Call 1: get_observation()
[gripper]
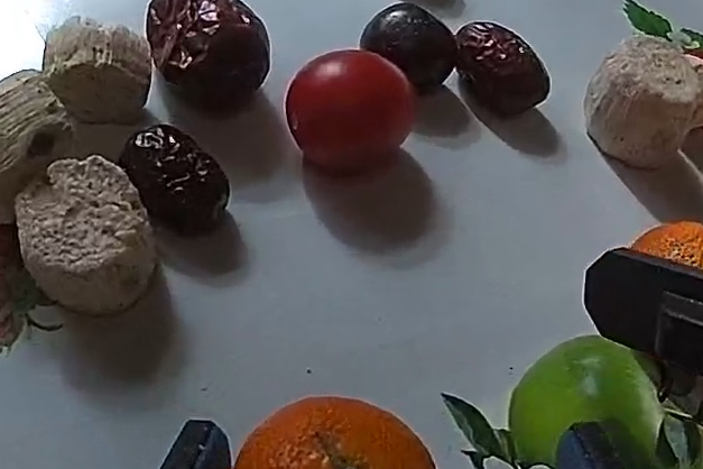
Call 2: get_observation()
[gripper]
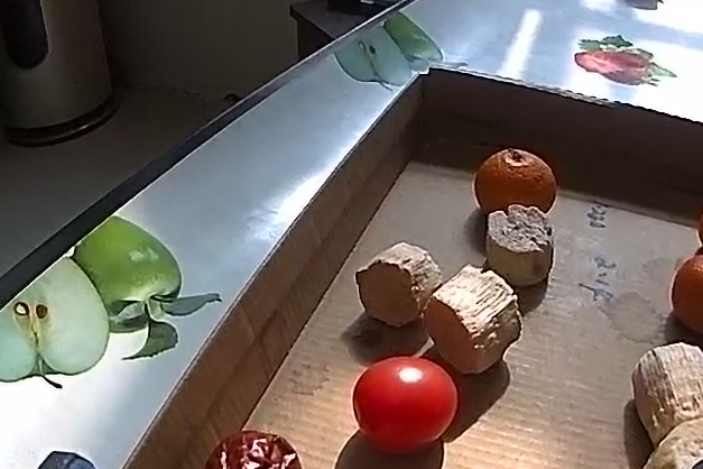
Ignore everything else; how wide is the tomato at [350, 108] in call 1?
3.0cm
